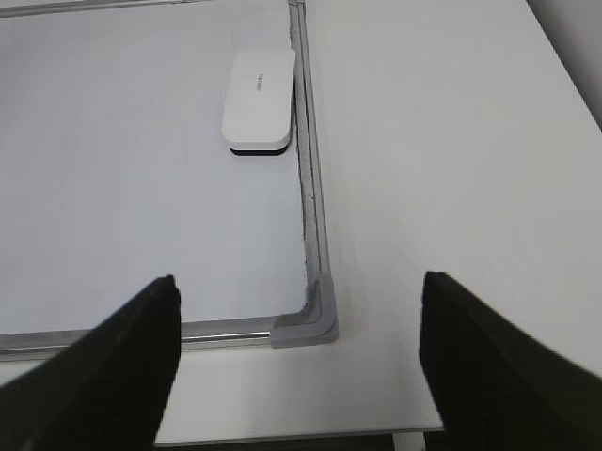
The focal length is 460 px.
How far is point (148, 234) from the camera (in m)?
0.386
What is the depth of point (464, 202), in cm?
39.2
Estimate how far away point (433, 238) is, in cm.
37.3
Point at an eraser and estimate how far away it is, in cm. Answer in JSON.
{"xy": [261, 102], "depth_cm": 45.8}
